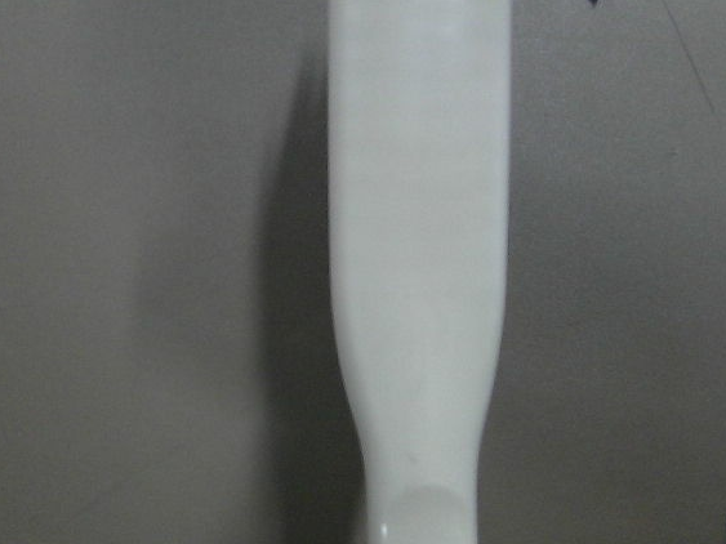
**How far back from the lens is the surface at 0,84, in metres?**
Around 0.23 metres.

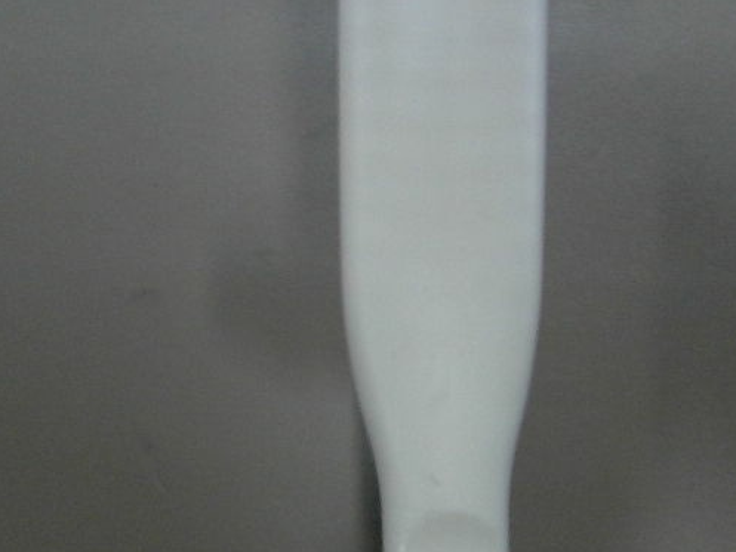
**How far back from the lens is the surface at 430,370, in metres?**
Around 0.12 metres.

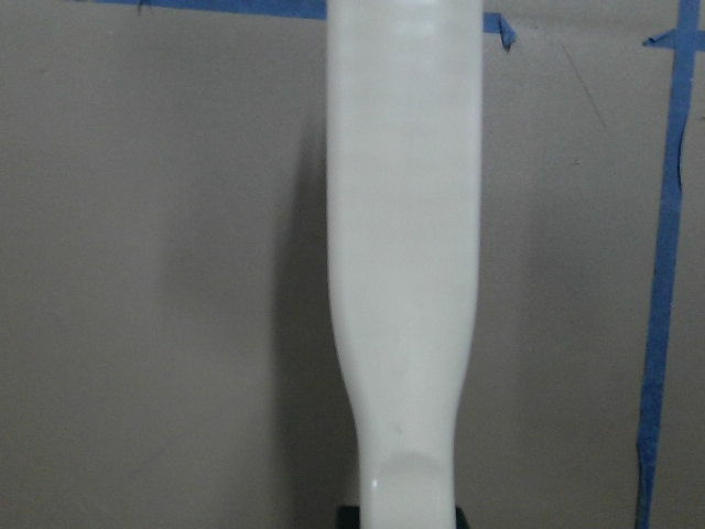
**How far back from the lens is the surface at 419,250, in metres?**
Around 0.13 metres.

